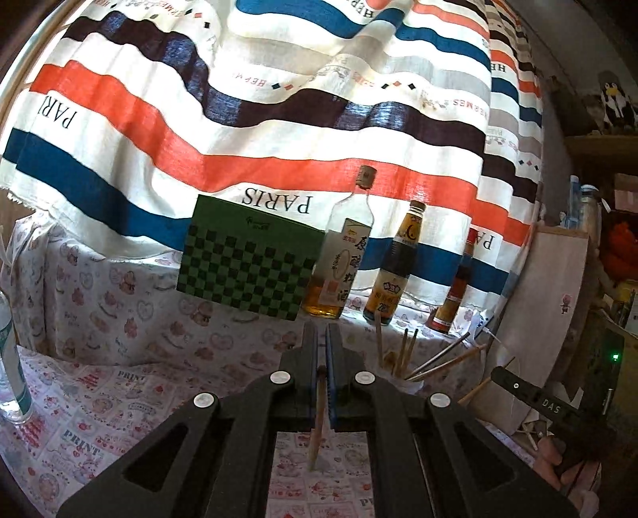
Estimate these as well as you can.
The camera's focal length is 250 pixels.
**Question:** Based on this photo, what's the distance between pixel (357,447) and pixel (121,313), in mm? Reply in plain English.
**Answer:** Close to 417 mm.

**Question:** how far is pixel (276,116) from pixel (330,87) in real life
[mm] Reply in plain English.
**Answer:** Just about 101 mm.

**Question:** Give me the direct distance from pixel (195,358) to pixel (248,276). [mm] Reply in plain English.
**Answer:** About 166 mm apart.

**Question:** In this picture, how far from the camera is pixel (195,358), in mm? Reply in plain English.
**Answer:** 331 mm or so.

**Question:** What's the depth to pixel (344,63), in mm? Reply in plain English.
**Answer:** About 301 mm from the camera.

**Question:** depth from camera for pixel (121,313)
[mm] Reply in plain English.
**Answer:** I'd estimate 292 mm.

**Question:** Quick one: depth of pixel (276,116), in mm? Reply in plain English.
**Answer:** Estimated at 321 mm.

